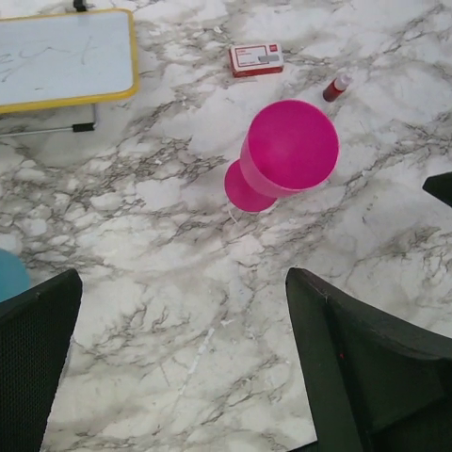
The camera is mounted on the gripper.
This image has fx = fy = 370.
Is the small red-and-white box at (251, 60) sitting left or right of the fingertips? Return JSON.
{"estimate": "right"}
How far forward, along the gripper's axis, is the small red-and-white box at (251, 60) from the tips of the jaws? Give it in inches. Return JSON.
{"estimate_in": 16.0}
